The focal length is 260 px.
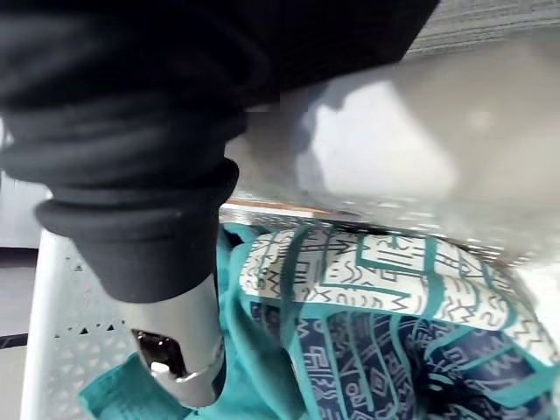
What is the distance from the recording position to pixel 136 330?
66 mm

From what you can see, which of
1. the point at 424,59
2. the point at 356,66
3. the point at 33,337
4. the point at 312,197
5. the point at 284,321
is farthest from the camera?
the point at 33,337

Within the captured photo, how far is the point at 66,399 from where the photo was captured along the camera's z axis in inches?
6.22

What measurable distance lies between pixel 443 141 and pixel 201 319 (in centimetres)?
7.4

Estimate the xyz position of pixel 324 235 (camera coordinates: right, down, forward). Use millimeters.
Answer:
(25, 7, 128)

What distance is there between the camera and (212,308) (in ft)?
0.239

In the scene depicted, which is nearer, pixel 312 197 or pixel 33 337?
pixel 312 197

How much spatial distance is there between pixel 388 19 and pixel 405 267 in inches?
3.48

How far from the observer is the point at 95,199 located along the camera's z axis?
0.049m

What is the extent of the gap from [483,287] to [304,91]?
102 mm

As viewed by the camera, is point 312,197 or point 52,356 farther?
point 52,356

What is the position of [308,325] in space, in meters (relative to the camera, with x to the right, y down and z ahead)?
(0.015, 0.044, 0.111)

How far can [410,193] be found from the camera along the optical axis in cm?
7.8

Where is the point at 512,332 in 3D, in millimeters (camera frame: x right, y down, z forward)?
(90, 41, 97)

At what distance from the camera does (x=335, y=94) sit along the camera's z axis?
62 mm

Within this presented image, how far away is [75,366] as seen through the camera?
0.159 m

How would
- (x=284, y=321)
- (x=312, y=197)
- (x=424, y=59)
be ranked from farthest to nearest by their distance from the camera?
(x=284, y=321) → (x=312, y=197) → (x=424, y=59)

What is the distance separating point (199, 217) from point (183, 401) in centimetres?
6.2

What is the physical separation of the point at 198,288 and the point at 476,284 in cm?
10.6

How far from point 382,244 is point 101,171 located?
111 millimetres

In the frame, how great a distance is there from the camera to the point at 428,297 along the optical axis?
10.4cm

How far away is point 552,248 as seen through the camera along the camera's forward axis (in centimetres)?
9.7

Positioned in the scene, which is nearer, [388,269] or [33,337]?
[388,269]
